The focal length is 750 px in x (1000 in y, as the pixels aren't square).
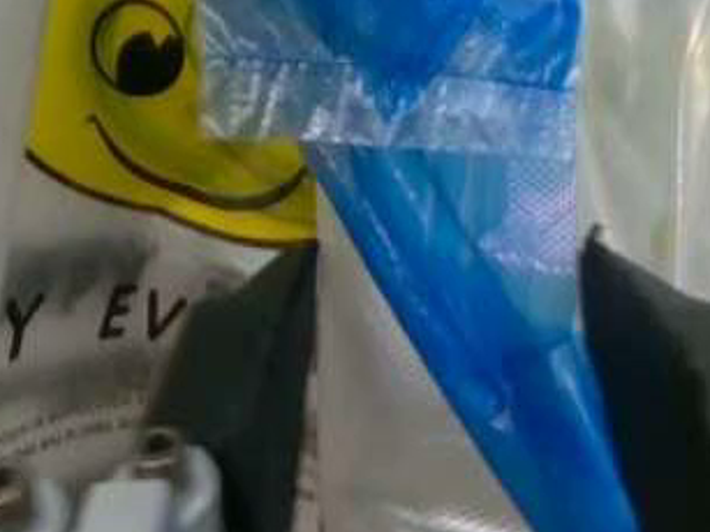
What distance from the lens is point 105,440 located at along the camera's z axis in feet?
0.78

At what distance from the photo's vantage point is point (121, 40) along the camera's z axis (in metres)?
0.20

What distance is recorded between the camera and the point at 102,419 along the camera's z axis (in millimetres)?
235

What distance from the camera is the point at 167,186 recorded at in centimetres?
21.1

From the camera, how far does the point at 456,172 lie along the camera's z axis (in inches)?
5.11

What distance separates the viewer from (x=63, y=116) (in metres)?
0.20

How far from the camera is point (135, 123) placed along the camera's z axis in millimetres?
203
